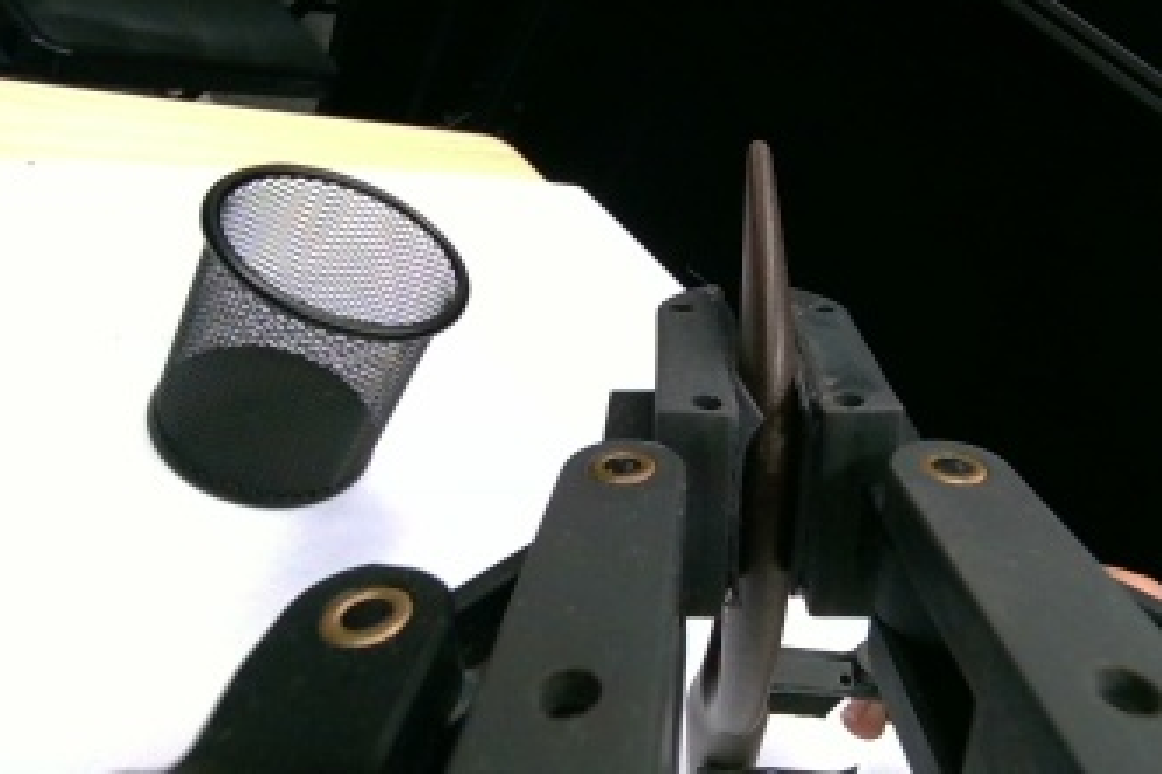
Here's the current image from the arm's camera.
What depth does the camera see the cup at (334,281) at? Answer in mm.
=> approx. 306 mm
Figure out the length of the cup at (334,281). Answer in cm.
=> approx. 12.8 cm
